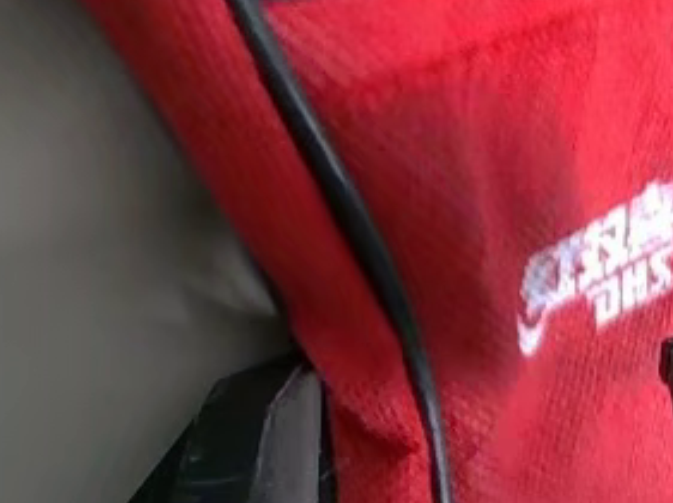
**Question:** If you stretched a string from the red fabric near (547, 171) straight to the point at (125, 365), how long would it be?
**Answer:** about 5.4 centimetres

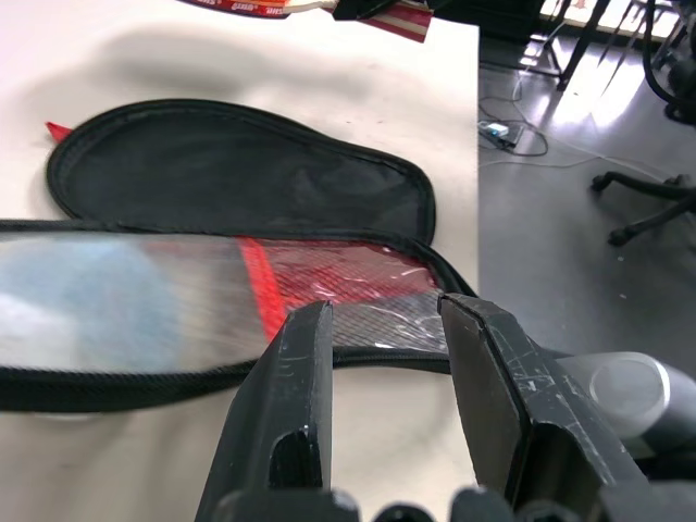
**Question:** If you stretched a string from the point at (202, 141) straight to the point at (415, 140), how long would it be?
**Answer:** about 17.7 centimetres

